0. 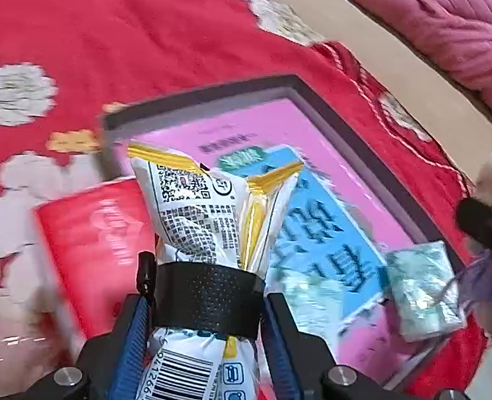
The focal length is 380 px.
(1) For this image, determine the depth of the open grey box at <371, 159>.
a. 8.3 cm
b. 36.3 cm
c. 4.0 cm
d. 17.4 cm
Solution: b
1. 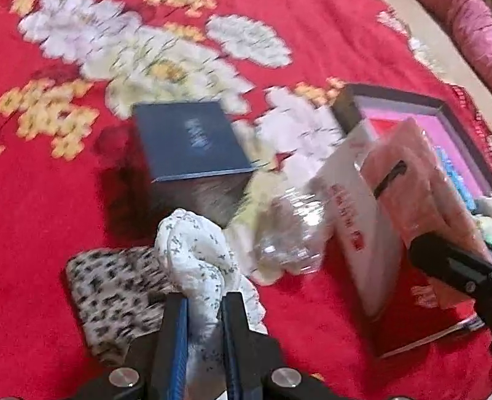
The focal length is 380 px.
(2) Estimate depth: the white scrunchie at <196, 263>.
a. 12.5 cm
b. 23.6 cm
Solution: a
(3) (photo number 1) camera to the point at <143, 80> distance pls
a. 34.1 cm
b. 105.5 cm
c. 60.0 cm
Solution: a
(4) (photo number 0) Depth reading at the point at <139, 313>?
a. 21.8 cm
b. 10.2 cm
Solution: b
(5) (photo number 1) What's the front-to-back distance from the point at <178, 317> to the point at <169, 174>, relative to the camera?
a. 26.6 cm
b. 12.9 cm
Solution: b
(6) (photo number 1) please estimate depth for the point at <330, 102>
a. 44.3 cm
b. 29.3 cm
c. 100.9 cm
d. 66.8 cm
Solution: a
